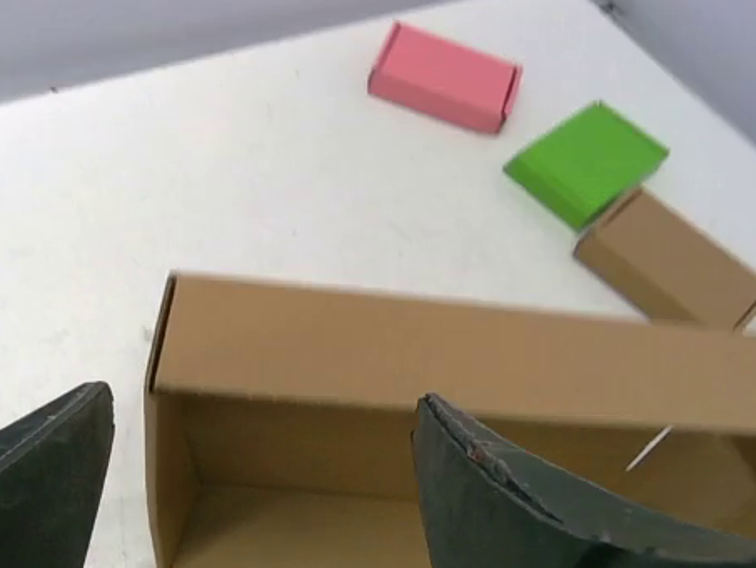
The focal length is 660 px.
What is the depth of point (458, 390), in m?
0.26
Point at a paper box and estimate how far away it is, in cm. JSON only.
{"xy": [673, 271], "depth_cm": 51.2}
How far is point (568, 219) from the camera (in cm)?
55.5
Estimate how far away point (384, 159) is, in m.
0.57
